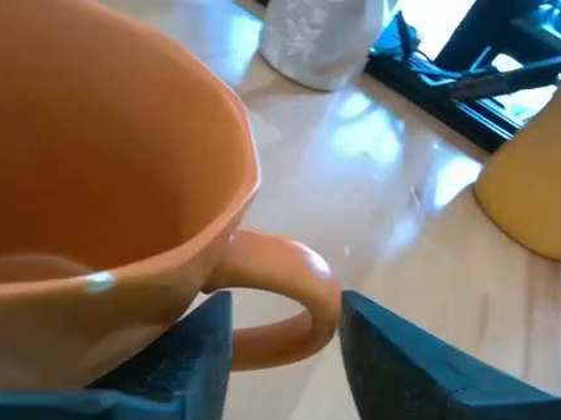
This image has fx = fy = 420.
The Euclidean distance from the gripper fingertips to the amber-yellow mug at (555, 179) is 274 millimeters.
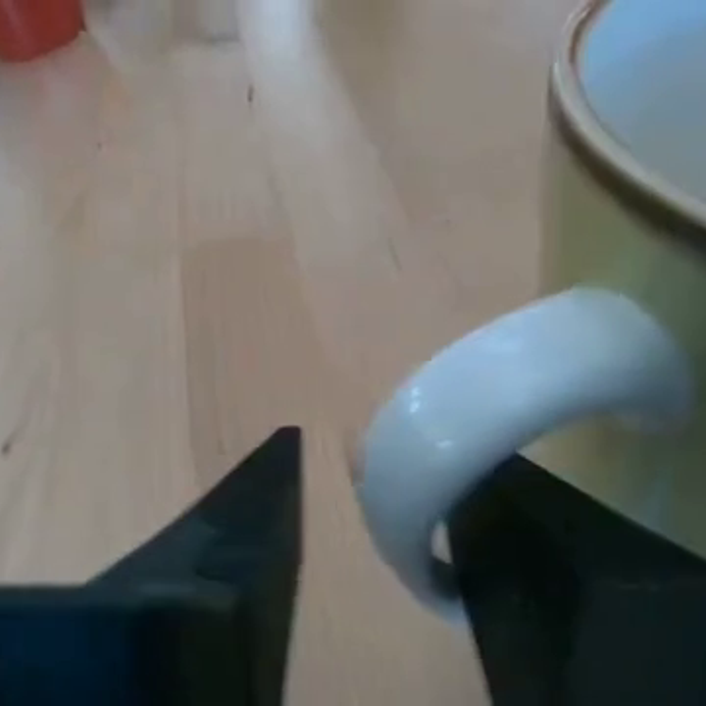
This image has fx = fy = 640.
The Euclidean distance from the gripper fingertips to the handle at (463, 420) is 37 millimeters.
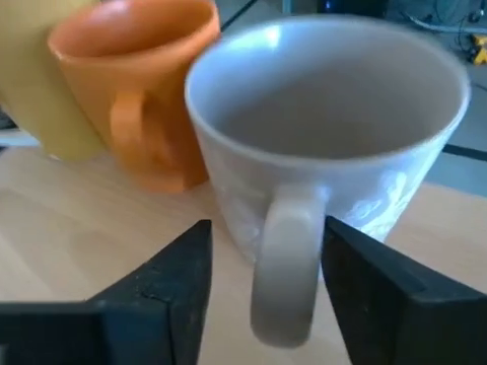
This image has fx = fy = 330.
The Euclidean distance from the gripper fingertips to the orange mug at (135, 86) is 85 millimeters.
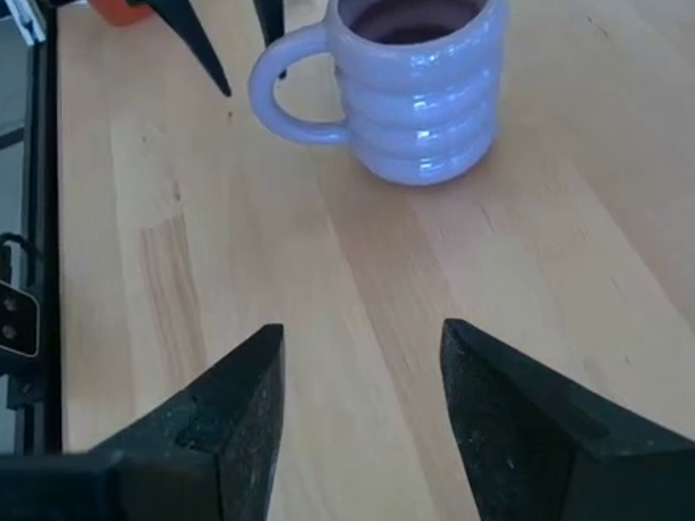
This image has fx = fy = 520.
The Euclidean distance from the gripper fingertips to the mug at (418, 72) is 160 millimeters.
